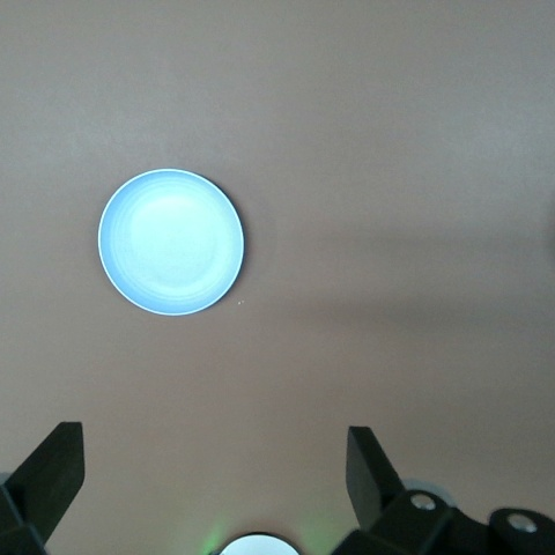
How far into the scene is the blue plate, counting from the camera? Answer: 24.6 in
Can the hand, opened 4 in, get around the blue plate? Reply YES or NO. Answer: NO
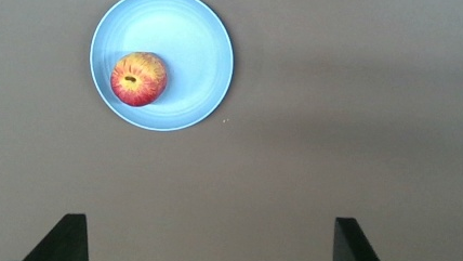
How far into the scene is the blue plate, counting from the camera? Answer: 23.5 in
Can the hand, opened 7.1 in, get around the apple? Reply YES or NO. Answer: YES
